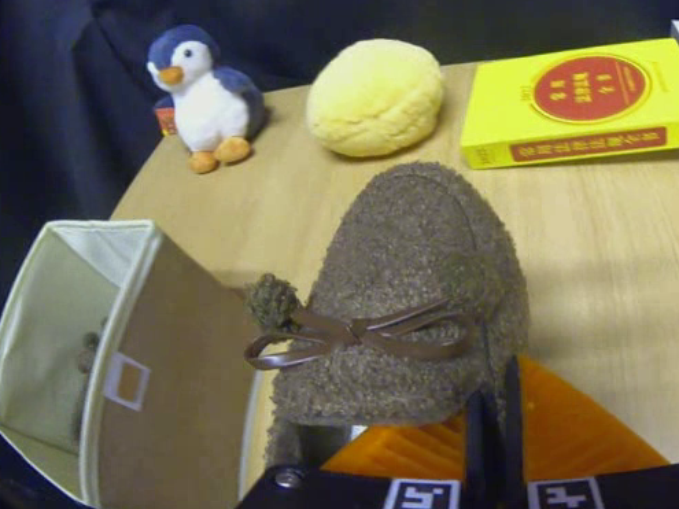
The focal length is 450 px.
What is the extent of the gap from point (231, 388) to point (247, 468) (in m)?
0.089

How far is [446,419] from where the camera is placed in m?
0.111

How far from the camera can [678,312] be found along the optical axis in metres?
0.295

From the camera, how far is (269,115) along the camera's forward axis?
2.344 feet

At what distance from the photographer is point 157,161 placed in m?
0.770

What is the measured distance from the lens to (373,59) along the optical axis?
48.6 cm

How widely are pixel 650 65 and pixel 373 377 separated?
51.2cm

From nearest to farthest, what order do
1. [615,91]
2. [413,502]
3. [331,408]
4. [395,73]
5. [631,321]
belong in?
[413,502]
[331,408]
[631,321]
[615,91]
[395,73]

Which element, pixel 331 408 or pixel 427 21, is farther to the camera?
pixel 427 21

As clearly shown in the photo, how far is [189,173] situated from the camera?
0.701 meters

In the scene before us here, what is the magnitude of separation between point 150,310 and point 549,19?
0.664 metres

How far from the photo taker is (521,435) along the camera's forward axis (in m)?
0.096

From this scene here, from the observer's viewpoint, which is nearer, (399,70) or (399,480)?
(399,480)

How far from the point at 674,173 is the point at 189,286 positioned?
0.478 m

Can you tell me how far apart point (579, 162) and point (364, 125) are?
0.248 meters

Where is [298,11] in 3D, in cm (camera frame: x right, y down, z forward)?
(-10.9, -48.4, 70.9)

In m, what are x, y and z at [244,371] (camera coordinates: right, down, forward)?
(-0.098, 0.128, 0.419)

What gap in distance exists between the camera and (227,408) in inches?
15.12

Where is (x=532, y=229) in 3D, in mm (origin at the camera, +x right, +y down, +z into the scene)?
(184, -25, 402)

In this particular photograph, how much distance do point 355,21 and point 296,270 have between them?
1.653 ft

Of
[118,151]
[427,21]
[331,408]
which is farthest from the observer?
[118,151]

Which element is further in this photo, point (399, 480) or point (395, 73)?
point (395, 73)

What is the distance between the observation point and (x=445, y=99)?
57.9 cm
